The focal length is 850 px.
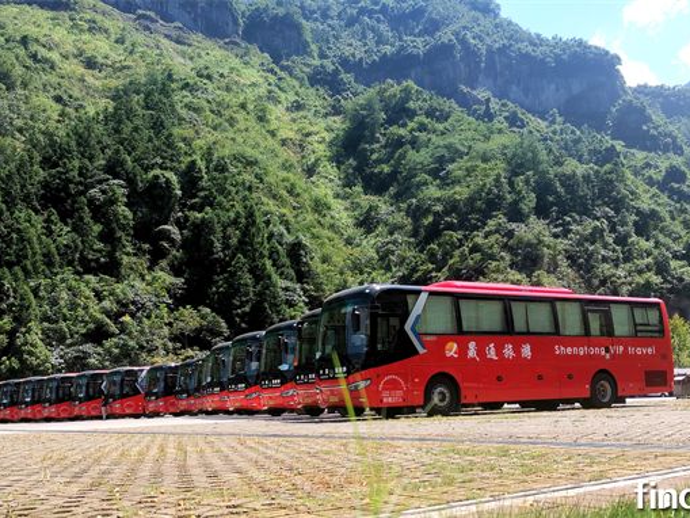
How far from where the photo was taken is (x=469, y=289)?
19.9 meters

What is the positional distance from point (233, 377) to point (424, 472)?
83.6 feet

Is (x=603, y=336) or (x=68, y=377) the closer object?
(x=603, y=336)

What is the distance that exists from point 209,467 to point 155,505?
2.54 metres

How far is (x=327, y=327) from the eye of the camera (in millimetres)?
19860

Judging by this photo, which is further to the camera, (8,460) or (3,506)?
(8,460)

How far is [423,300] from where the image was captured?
1900 centimetres

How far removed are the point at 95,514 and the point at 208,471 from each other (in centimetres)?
244

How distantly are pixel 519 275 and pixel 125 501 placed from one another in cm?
7741

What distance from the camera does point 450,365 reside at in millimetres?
18775

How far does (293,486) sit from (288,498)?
624mm

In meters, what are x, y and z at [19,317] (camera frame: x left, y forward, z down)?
(23.14, 59.89, 4.20)

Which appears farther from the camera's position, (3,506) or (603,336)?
(603,336)

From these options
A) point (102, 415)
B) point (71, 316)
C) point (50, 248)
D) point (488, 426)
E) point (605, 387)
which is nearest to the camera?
point (488, 426)

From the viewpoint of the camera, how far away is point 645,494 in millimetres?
4427

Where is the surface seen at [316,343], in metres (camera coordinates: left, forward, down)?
(0.70, 20.80, 2.06)

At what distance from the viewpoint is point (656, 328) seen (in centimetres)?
2329

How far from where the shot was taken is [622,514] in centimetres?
355

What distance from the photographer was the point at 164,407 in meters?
37.6

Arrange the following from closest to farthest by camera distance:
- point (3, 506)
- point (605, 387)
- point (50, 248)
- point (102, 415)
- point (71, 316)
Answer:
1. point (3, 506)
2. point (605, 387)
3. point (102, 415)
4. point (71, 316)
5. point (50, 248)

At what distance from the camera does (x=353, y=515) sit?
430 cm

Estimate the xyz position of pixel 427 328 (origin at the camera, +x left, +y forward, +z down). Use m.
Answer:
(-1.80, 18.74, 1.52)

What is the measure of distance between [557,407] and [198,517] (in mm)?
20165
